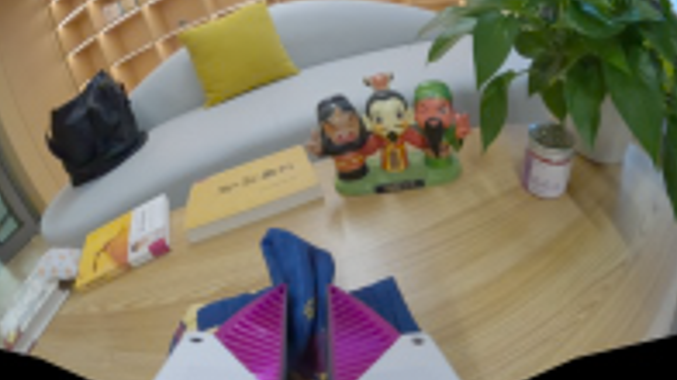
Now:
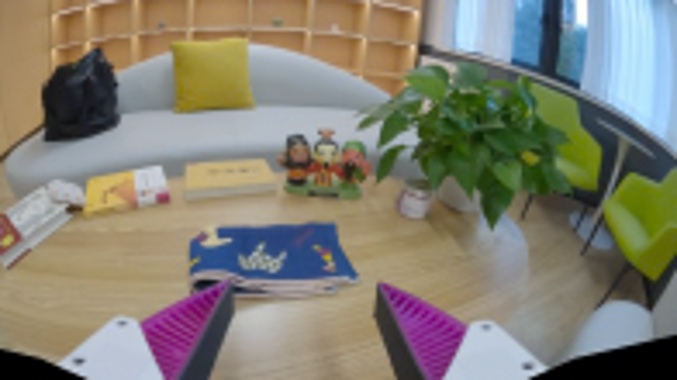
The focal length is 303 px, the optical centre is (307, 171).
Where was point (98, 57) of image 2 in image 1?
[101, 81]
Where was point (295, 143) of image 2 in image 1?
[331, 112]
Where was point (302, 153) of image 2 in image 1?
[346, 126]
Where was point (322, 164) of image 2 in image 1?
[386, 135]
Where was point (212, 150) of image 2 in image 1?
[248, 143]
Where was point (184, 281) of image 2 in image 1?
out of view
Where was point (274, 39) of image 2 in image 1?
out of view
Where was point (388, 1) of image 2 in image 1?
out of view
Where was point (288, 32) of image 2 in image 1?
out of view
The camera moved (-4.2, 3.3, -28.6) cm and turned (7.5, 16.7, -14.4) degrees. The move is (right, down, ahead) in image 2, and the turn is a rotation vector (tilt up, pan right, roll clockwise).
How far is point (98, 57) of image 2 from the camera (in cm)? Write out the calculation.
In image 1: (101, 81)
Lens distortion: too large to triangulate
Depth by eye ~ 102.4 cm
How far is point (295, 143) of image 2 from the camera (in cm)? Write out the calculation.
In image 1: (331, 112)
Lens distortion: small
With the camera's turn undone = (331, 112) rotated by (-7.5, -16.7, 14.4) degrees = (252, 148)
Disparity in x = 252 - 295 = -43 px
Pixels from centre = 252 - 307 = -55 px
Depth = (focal length * move right - pixels from centre * move ahead) / disparity = (303 * (-4.2) - (-55) * (-28.6)) / (-43) = (-1272.6 - 1573) / (-43) = -2845.6 / (-43) = 66.2 cm
